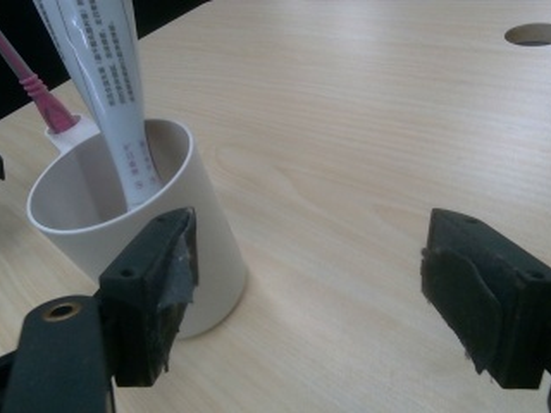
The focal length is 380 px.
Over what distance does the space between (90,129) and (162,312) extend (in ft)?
0.508

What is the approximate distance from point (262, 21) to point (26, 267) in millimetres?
427

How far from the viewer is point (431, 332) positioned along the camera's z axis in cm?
17.6

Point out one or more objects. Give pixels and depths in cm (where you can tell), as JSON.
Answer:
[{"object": "toothbrush", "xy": [23, 69]}, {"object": "cup", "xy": [210, 253], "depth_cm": 18.5}, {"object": "tube", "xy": [105, 85], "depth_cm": 15.9}]

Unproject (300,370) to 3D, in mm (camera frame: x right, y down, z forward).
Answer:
(12, 78, 178)

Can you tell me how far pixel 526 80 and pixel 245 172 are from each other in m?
0.237

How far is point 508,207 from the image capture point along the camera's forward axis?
0.215 metres

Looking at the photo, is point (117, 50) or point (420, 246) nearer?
point (117, 50)

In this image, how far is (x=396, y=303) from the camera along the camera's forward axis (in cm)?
19.1

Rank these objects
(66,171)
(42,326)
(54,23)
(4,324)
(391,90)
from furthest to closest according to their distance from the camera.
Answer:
(391,90) > (4,324) > (66,171) > (54,23) > (42,326)

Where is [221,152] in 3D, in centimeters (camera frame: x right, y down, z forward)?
(-4.7, -4.7, 32.5)

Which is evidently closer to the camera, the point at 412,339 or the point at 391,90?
the point at 412,339

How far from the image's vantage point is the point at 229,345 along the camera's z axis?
0.642 ft

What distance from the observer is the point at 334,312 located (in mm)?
195

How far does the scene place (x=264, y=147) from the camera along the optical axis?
0.314 metres

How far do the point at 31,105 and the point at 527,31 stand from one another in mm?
590

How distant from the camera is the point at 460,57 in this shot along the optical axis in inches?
13.54

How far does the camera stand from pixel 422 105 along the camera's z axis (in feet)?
0.996
